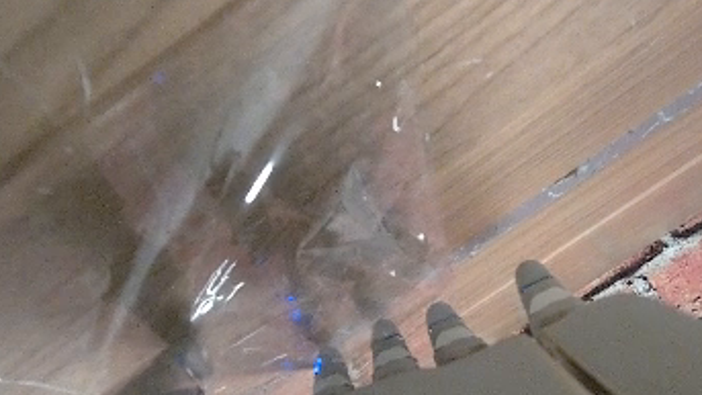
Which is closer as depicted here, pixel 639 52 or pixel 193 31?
pixel 193 31

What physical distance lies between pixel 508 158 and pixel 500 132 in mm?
18

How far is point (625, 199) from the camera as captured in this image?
282mm

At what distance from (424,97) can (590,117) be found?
0.089 metres

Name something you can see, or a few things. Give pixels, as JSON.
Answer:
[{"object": "cellophane", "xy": [293, 238]}]

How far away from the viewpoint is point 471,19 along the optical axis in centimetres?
10.6

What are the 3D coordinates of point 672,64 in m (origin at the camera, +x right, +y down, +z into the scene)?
(0.116, -0.043, 0.175)

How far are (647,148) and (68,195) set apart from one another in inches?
9.60

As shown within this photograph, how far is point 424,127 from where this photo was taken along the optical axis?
0.126 metres

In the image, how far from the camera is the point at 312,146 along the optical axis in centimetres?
10.8

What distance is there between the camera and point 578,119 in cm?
16.9

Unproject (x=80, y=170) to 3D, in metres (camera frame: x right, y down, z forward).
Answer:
(-0.049, -0.004, 0.083)

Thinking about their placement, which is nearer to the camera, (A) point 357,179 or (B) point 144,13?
(B) point 144,13

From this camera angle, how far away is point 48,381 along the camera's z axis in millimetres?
121

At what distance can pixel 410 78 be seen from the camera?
0.359ft

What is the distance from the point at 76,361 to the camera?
0.120 meters

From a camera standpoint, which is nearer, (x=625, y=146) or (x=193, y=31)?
(x=193, y=31)

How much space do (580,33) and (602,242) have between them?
246 mm
